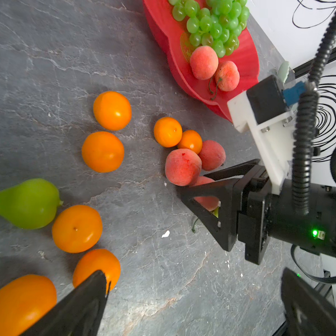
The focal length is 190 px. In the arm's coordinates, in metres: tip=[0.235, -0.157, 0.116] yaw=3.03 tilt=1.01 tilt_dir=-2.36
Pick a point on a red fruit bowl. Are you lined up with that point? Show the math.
Red fruit bowl: at (159, 31)
Where the gripper would land if lowered vertically: (118, 255)
Gap right in the image ≈ 0.011 m
Gap up in the image ≈ 0.205 m
Image right, in the arm's axes = (cos(yaw), sin(yaw)) = (cos(3.03), sin(3.03)) = (-0.994, 0.111)
Image up, in the arm's axes = (-sin(yaw), cos(yaw)) = (-0.111, -0.994)
Move = gap right × image right + gap up × image up = 0.011 × (-0.994, 0.111) + 0.205 × (-0.111, -0.994) = (-0.034, -0.203) m
Goal = tip + move = (0.235, -0.157) + (-0.034, -0.203) = (0.201, -0.360) m
Length of the move = √((-0.034)² + (-0.203)²) = 0.206 m
Lined up (within 0.02 m)? 0.206 ≥ 0.02, so no
